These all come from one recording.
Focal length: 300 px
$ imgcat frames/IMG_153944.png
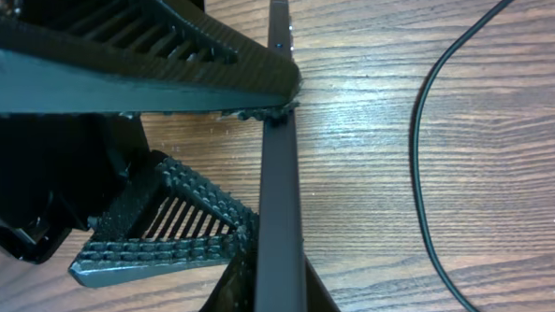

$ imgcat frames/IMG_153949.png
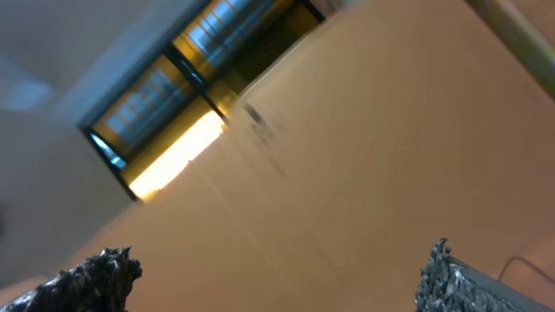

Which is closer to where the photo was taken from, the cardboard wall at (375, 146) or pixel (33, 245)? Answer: the cardboard wall at (375, 146)
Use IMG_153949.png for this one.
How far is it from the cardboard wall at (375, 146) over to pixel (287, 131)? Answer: roughly 24.1 centimetres
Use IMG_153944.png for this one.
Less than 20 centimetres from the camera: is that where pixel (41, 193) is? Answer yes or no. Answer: yes
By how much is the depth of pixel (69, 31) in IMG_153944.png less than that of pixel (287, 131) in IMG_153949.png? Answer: 78.7 centimetres
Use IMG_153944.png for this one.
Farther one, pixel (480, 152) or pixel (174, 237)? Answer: pixel (480, 152)
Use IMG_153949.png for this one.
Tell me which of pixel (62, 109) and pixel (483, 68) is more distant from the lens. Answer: pixel (62, 109)
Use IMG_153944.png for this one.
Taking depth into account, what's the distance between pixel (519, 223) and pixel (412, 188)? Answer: roughly 7.2 centimetres
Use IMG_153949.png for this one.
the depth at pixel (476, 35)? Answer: roughly 73.8 centimetres
